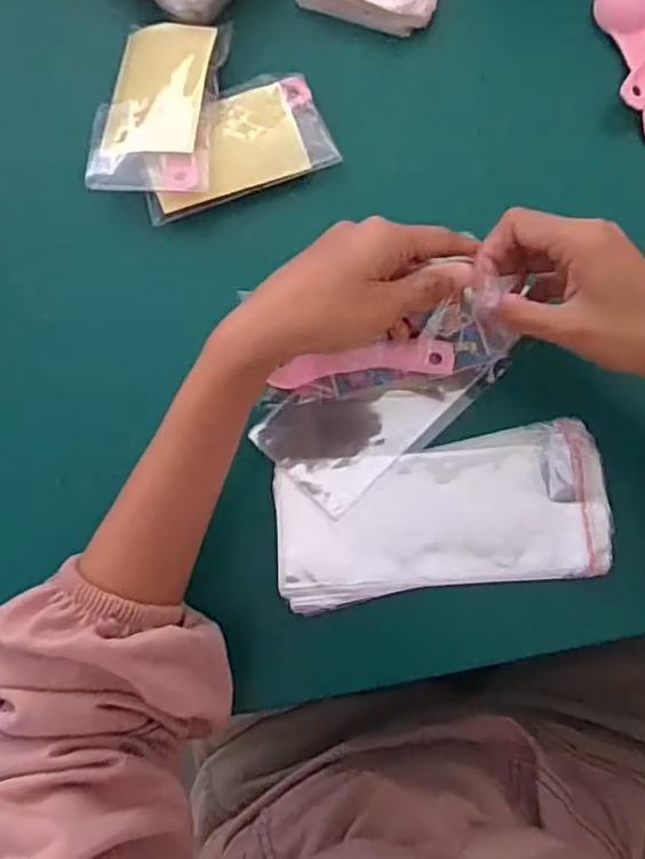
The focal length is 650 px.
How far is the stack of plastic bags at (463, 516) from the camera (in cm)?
36.6
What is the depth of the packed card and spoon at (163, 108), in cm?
38.5
